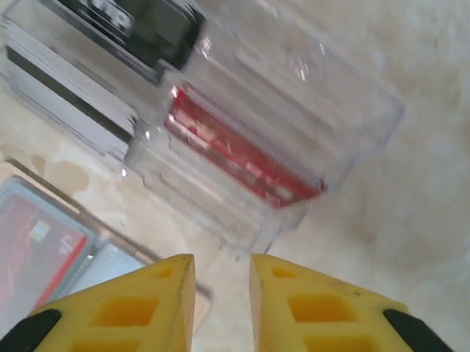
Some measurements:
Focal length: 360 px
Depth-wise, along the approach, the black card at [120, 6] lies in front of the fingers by 121 millimeters.
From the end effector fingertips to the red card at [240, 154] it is 106 millimeters.
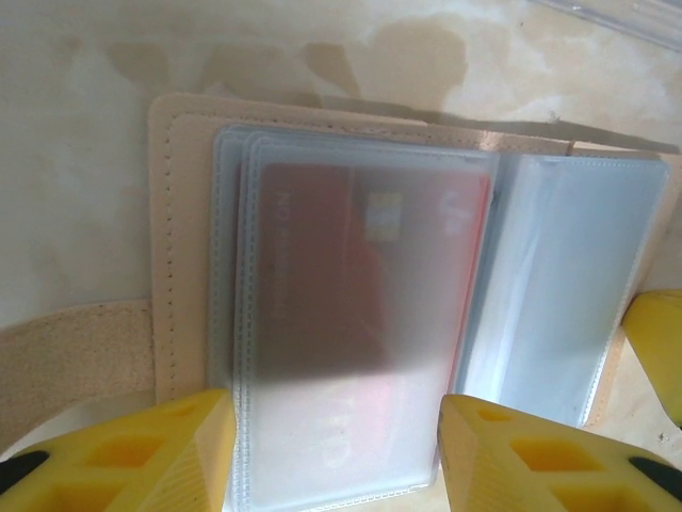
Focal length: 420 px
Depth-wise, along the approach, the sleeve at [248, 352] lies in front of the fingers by 6 millimeters.
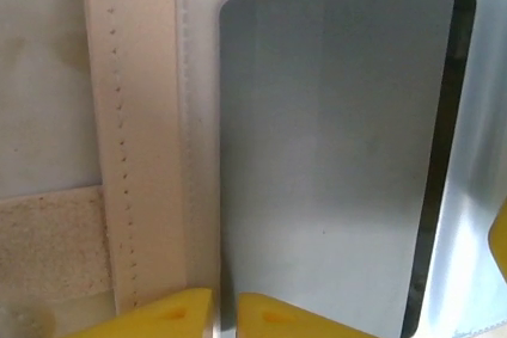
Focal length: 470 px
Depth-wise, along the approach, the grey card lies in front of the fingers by 12 millimeters.
